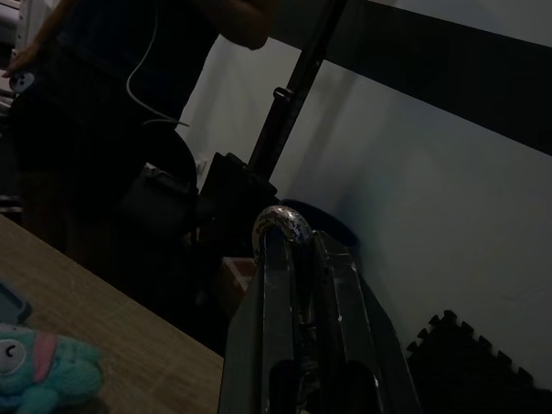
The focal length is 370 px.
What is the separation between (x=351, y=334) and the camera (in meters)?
0.07

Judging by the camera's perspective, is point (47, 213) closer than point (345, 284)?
No

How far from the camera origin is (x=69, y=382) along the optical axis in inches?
9.79

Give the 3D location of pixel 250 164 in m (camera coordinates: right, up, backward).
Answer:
(-0.087, 0.148, -1.284)

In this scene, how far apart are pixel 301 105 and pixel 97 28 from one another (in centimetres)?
64.5

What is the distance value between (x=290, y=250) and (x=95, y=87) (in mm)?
874

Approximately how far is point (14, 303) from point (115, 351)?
0.304 feet

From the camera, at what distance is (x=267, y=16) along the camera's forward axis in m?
0.84

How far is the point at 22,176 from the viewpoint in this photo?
2.870 ft

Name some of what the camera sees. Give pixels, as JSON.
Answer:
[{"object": "silver key ring", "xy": [284, 223]}]

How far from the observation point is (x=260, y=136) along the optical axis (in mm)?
1251

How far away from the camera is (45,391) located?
0.782ft

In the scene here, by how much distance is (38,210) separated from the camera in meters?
0.89

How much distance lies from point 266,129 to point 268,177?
0.568ft

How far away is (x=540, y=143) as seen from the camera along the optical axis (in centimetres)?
89.9

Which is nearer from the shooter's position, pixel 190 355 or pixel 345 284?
pixel 345 284

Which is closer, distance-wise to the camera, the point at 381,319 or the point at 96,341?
the point at 381,319

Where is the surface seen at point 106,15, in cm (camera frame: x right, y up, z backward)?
(-37.4, 42.4, -79.5)
